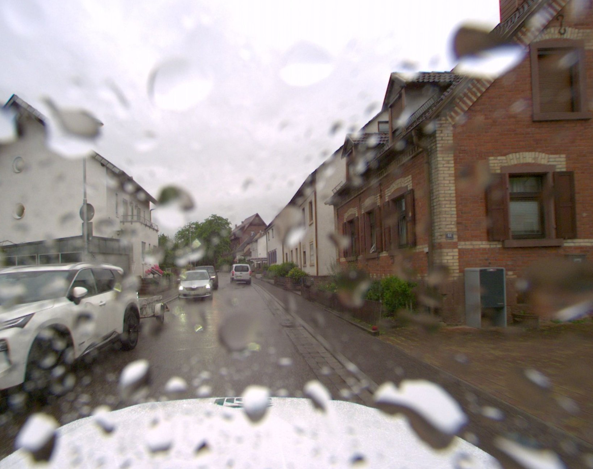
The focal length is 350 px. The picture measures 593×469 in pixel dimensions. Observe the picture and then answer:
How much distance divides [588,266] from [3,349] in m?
11.4

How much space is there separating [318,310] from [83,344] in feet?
26.7

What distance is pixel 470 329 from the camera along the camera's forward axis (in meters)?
8.16

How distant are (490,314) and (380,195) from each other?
198 inches

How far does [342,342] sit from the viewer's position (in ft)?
22.2

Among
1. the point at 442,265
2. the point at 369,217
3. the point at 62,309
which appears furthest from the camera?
the point at 369,217

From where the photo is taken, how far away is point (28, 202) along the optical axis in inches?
777

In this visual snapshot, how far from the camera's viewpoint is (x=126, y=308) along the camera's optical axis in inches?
236

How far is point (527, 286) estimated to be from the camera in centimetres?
899

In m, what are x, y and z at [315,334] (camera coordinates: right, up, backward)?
(0.37, -2.15, -7.65)

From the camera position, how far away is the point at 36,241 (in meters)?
16.6

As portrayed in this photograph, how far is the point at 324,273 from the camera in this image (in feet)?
69.8

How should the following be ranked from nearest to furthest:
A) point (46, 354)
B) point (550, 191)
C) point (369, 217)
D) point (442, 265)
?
point (46, 354) → point (442, 265) → point (550, 191) → point (369, 217)

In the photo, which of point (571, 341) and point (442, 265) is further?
point (442, 265)

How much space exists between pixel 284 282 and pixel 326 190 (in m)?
6.14

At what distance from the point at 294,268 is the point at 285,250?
1059 cm

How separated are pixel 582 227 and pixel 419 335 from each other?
16.3 feet

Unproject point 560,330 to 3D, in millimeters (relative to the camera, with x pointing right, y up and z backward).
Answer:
(5357, -2006, -8194)

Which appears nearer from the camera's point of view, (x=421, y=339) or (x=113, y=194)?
(x=421, y=339)

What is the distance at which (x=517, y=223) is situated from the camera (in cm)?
940

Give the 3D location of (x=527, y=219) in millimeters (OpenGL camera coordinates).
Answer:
(5345, 297, -9464)

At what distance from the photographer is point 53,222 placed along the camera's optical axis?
19.4 meters

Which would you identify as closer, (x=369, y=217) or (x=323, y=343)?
(x=323, y=343)
